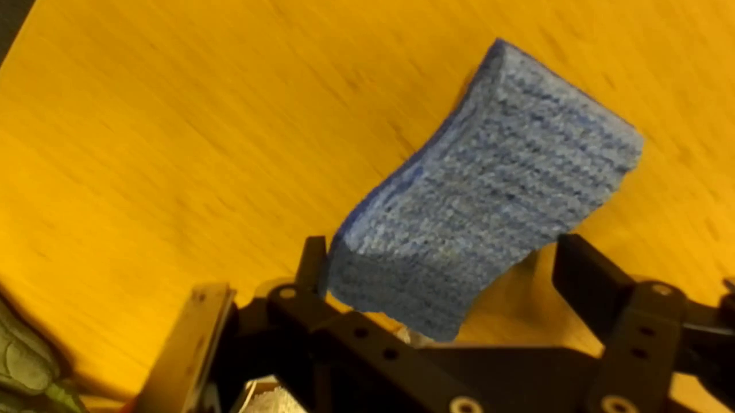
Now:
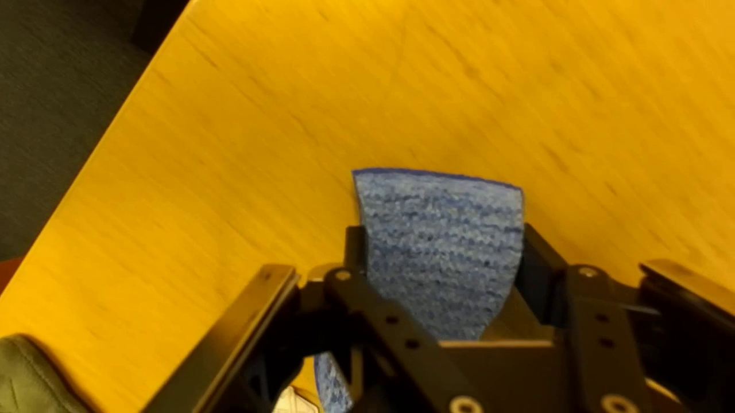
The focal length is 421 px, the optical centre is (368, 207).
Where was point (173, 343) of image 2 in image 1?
[133, 263]
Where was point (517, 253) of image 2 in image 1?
moved
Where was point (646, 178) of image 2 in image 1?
[648, 70]
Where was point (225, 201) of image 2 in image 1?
[184, 96]
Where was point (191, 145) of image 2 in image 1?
[139, 26]
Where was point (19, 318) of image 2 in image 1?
out of view
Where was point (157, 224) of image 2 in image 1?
[104, 124]
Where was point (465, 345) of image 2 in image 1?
on the gripper
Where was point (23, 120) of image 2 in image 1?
out of view
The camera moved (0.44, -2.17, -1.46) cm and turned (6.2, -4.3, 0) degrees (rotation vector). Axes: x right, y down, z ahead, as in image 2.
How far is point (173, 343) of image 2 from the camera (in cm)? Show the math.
Same point in image 1: (133, 263)
Lens distortion: small
Without the rotation = (133, 263) rotated by (-6.2, 4.3, 0) degrees = (169, 307)
Parallax in y = 307 − 343 = -36 px
Pixels from centre = 307 − 207 = 100 px
Depth = (focal length × move down − pixels from centre × move ahead) / parallax = (421 × (-2.17) − 100 × (-1.46)) / (-36) = (-913.57 − (-146)) / (-36) = -767.57 / (-36) = 21.3 cm
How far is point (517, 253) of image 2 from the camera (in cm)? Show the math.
Same point in image 1: it moved, so can't triangulate
Estimated depth ≈ 15.5 cm
